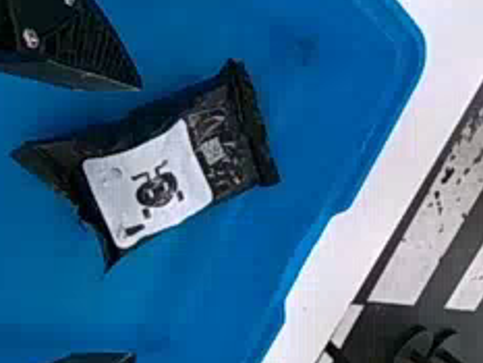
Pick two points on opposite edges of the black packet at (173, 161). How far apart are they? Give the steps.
Actual size ~ 12.3 cm
Edges: (75, 202), (261, 126)
Size in the image = sqrt((261 - 75)**2 + (202 - 126)**2) = 201 px
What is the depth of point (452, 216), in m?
2.066
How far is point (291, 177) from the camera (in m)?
0.314
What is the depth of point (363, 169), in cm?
29.3
